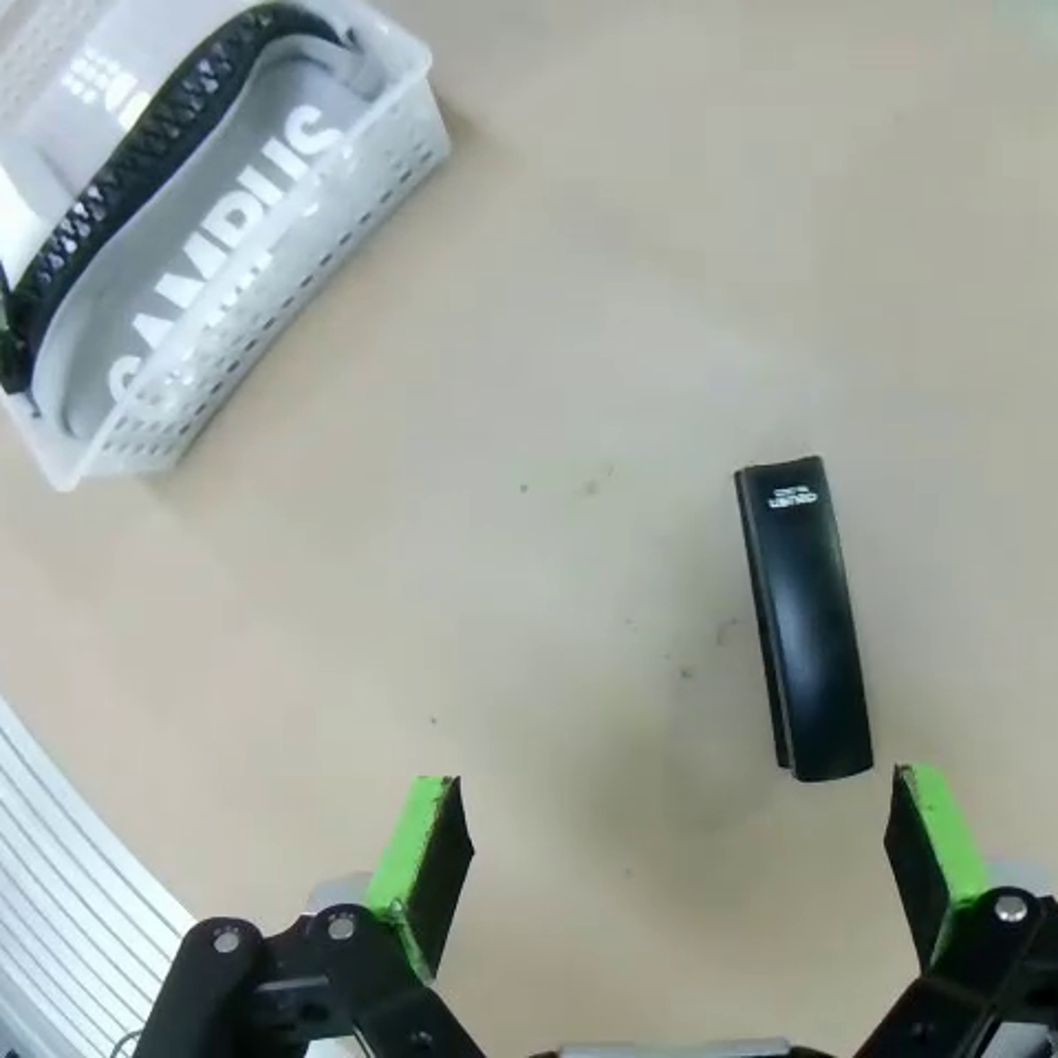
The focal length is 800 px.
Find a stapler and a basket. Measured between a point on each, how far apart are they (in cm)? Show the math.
Stapler: pixel (805, 618), depth ≈ 26.4 cm
Basket: pixel (349, 186), depth ≈ 27.3 cm
Offset across the image ≈ 23.4 cm
Depth offset = 27.3 - 26.4 = 0.9 cm
Total distance = √(offset across the image² + depth offset²) = √(23.4² + 0.9²) = 23.4 cm
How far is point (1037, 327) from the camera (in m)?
0.296
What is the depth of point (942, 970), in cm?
9.1
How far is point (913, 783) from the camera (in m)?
0.142
